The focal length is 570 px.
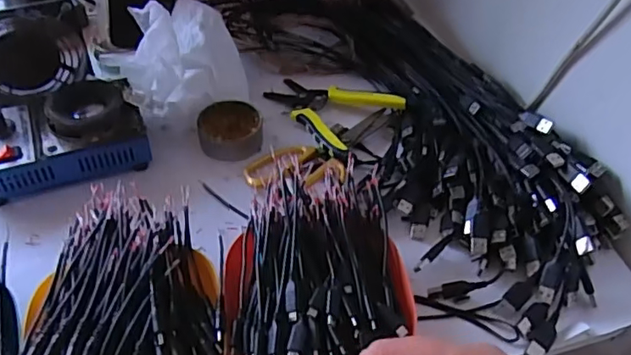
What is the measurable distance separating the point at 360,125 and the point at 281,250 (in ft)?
0.70

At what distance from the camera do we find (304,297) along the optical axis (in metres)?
0.40

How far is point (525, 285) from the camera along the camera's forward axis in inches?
18.01

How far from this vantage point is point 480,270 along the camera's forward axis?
47.2 centimetres

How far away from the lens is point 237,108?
58.8 cm

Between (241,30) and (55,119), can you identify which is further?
(241,30)

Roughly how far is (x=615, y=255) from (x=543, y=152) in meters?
0.11

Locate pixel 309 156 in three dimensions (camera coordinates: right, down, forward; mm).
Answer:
(-6, -21, 561)

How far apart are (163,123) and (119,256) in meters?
0.21

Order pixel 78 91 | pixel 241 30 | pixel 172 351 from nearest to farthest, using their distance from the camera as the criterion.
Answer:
pixel 172 351
pixel 78 91
pixel 241 30

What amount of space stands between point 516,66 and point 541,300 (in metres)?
0.27

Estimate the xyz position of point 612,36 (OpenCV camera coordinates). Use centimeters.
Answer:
(24.2, -11.5, 45.8)

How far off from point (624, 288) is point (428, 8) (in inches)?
17.42

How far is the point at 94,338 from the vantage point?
372 mm

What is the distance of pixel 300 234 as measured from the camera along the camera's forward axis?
434mm

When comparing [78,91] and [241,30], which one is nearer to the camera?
[78,91]

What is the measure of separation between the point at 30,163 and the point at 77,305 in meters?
0.17

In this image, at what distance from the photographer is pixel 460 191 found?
50.9cm

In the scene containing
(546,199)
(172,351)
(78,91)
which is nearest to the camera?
(172,351)

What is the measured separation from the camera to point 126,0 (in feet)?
2.11

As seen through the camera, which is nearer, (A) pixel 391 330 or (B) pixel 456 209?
(A) pixel 391 330

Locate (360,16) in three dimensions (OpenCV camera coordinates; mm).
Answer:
(57, -203, 715)

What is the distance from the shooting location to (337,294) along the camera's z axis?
0.41 meters
